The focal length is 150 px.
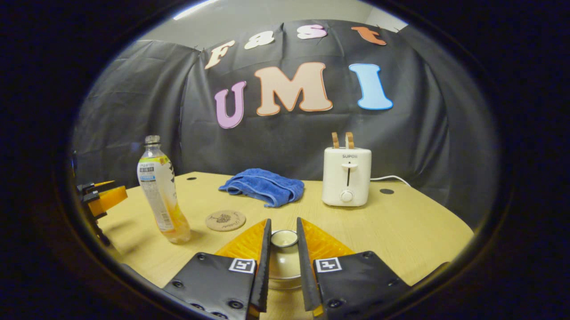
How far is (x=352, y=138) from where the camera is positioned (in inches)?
16.76

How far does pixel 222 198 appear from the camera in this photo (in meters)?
0.454

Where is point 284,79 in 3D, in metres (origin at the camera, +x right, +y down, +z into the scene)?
(-0.007, -0.506, 0.636)

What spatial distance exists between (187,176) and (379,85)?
1.289 metres

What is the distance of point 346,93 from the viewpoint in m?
0.579

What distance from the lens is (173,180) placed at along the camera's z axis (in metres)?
0.194

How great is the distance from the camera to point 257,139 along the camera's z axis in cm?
77.6

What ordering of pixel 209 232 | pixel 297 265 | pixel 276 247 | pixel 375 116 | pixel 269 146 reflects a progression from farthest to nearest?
pixel 269 146, pixel 375 116, pixel 209 232, pixel 276 247, pixel 297 265

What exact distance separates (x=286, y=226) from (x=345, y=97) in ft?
2.201

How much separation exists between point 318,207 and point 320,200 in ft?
0.202

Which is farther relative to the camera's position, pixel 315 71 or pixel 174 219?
pixel 315 71

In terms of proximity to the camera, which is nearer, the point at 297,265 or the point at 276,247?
the point at 297,265

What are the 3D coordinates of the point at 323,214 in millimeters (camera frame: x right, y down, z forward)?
(102, 156, 350)

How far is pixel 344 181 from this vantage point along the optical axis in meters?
0.362

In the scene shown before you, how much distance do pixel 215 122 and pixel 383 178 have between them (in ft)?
3.596

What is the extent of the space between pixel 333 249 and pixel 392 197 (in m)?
0.472

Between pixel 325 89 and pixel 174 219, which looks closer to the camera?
pixel 174 219

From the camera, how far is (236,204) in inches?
16.31

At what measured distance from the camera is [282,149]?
742mm

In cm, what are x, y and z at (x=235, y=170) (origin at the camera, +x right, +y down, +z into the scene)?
(-32.2, 5.6, 87.0)

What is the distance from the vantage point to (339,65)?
1.795 feet

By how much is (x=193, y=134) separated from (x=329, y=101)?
966 millimetres

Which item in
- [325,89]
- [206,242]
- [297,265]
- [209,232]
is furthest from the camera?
[325,89]
